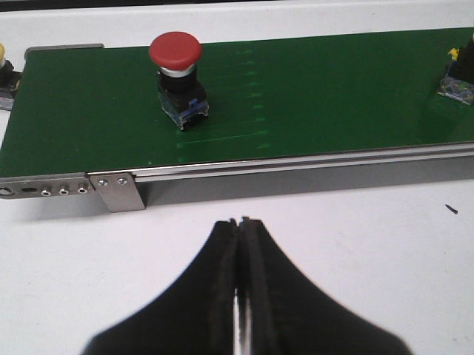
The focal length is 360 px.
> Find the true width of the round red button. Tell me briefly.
roughly 3.8 centimetres
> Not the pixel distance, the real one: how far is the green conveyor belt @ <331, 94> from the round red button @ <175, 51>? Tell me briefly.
Roughly 15.8 centimetres.
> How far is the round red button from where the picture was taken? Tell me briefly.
Maybe 26.8 centimetres.
